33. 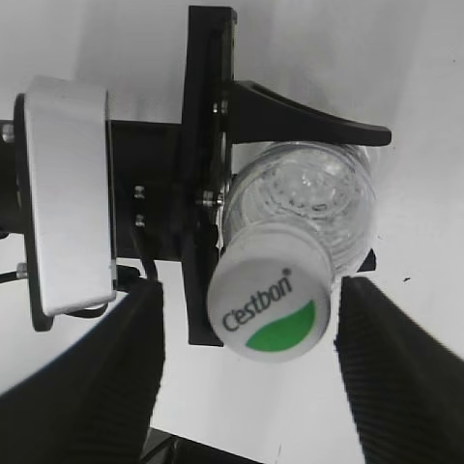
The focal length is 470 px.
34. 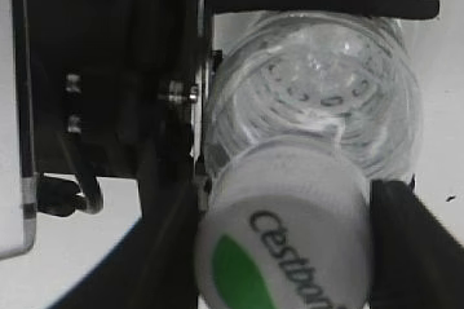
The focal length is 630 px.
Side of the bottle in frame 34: right.
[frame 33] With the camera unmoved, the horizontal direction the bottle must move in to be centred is left.
